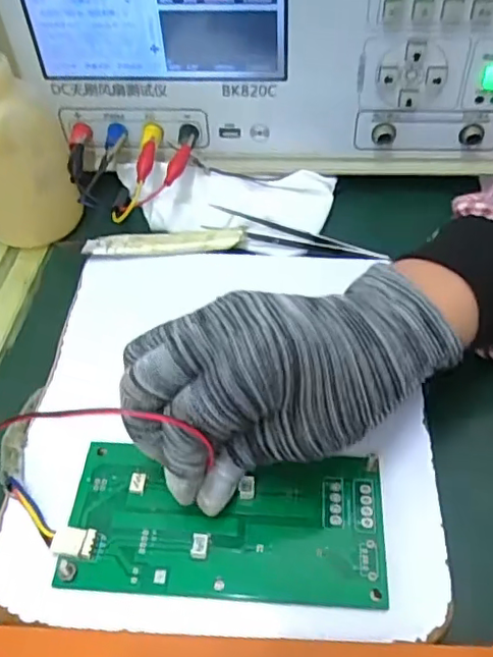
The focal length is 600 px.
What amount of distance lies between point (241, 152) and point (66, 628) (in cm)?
30.8

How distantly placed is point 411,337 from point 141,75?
0.843 ft

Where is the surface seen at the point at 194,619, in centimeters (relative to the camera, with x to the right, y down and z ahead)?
(-2.0, 11.4, 23.9)

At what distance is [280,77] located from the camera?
0.376 metres

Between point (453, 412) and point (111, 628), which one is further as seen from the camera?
point (453, 412)

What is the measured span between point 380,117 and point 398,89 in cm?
2.2

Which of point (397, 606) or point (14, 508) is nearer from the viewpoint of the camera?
point (397, 606)

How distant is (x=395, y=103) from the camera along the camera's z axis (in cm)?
38.3

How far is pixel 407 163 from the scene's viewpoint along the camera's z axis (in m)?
0.411

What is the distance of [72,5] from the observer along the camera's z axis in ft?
1.167

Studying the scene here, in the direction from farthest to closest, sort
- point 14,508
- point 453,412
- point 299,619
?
1. point 453,412
2. point 14,508
3. point 299,619

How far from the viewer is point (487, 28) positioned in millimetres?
340

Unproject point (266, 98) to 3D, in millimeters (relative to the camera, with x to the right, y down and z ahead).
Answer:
(13, -151, 388)

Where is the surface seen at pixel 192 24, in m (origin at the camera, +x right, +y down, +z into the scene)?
(-0.033, -0.187, 0.364)

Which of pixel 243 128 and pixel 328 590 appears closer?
pixel 328 590

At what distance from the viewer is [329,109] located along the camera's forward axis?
42.7cm

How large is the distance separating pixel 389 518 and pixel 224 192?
0.800ft

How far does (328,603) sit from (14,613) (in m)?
0.125

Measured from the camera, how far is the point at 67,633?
237 millimetres

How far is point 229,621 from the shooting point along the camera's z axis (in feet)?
0.783

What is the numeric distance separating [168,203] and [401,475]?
234 millimetres

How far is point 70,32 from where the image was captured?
0.368 metres

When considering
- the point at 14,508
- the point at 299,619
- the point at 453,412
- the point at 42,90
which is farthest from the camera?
the point at 42,90
